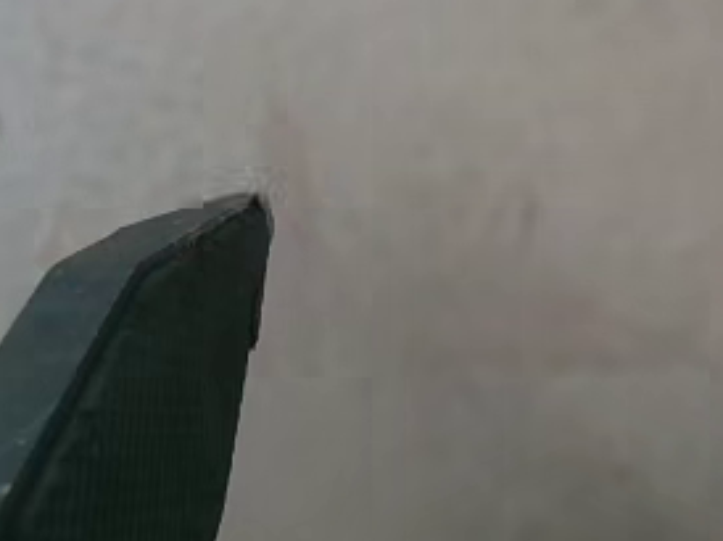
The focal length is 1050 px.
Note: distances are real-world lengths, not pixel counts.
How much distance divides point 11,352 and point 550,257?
0.072 meters

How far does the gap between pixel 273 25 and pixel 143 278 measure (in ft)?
0.262

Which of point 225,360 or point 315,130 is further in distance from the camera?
point 315,130

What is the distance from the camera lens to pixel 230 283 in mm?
93

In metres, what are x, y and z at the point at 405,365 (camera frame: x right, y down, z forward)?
(0.005, 0.011, 0.123)

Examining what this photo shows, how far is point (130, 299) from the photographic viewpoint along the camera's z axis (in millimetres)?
77

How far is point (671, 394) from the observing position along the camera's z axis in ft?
0.388

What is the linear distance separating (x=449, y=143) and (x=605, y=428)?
0.043 m

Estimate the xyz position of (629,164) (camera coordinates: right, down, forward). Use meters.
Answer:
(0.035, -0.014, 0.134)

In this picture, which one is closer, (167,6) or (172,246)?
(172,246)

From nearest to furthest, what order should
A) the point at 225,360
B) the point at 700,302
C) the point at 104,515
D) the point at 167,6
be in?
the point at 104,515 → the point at 225,360 → the point at 700,302 → the point at 167,6

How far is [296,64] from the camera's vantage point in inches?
5.79

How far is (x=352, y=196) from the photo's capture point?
0.136 meters

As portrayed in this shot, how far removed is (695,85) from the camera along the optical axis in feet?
0.451

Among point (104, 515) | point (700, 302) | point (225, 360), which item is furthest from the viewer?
point (700, 302)

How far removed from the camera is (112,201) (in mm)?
140

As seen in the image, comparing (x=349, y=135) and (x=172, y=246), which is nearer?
(x=172, y=246)

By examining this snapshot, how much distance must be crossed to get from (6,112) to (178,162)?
0.082 ft

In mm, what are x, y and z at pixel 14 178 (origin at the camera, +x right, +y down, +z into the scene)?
(-44, -12, 143)

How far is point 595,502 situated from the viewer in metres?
0.113

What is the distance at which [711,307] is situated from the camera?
123 mm
